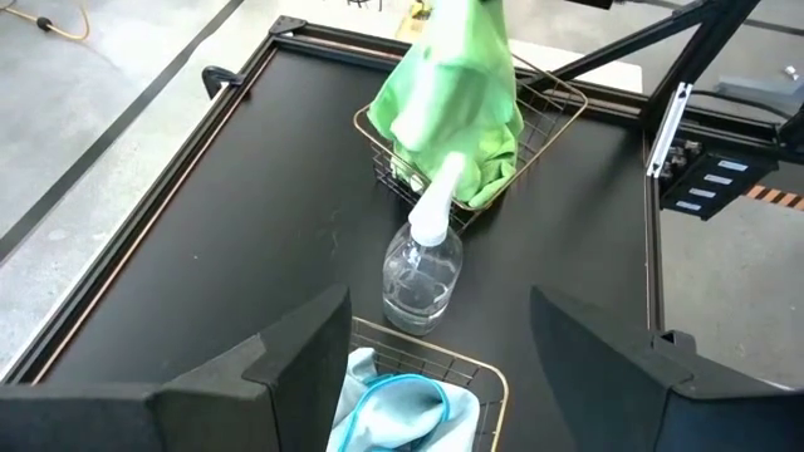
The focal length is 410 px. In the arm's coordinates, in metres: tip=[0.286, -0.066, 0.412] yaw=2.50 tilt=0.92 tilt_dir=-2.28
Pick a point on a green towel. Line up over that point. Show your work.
Green towel: pixel (442, 111)
Where the gripper would land: (389, 433)
Offset right in the picture ≈ 0.046 m
Offset up in the picture ≈ 0.300 m
Picture right, in the arm's axes = (cos(yaw), sin(yaw)) = (cos(2.50), sin(2.50)) = (-0.801, 0.598)
Picture up, in the arm's axes = (-sin(yaw), cos(yaw)) = (-0.598, -0.801)
Move = offset right * picture right + offset up * picture up = 0.046 * (-0.801, 0.598) + 0.300 * (-0.598, -0.801) = (-0.216, -0.213) m
Target = tip + move = (0.286, -0.066) + (-0.216, -0.213) = (0.070, -0.279) m
Distance to move = sqrt((-0.216)^2 + (-0.213)^2) = 0.303 m
Lined up before the move (within 0.02 m)? 0.303 >= 0.02, so no
